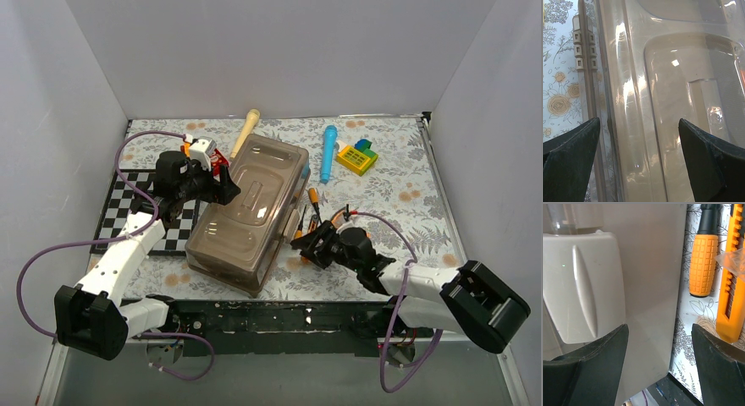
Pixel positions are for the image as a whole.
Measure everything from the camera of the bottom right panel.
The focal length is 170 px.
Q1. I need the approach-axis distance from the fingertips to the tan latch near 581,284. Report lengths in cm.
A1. 0.5 centimetres

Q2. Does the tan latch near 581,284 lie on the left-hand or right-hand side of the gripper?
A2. left

